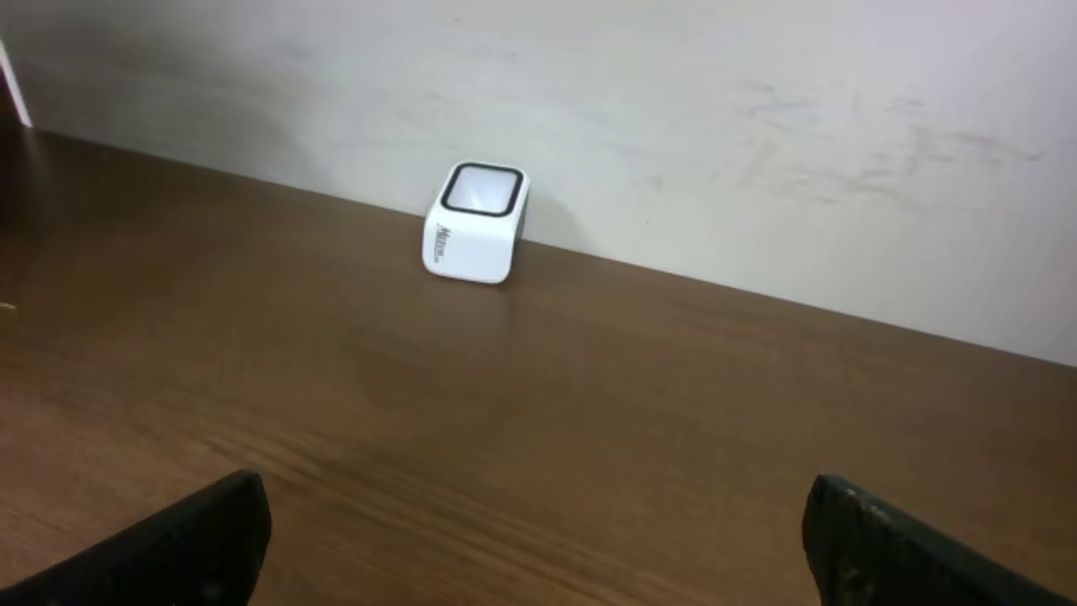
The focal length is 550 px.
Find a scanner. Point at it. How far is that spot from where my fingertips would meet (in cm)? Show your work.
Where the fingertips would meet: at (532, 501), depth: about 9.5 cm
Scanner: at (475, 223), depth: about 53.2 cm
Forward = object depth - fingertip depth = 53.2 - 9.5 = 43.7 cm
Right of the fingertips: about -5.6 cm
Down from the fingertips: about -11.1 cm
Total distance = sqrt(forward^2 + right^2 + down^2) = sqrt(43.7^2 + (-5.6)^2 + (-11.1)^2) = 45.4 cm
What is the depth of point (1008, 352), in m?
0.55
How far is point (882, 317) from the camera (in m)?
0.58
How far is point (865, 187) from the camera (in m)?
0.53
